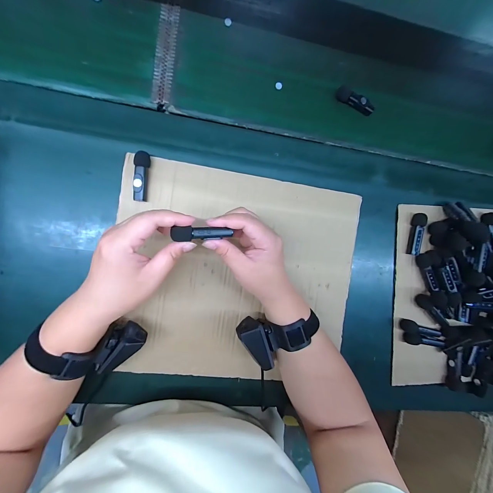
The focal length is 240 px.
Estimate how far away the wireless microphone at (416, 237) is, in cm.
37.5
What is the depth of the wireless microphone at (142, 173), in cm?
31.5
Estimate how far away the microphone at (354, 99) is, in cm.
37.5
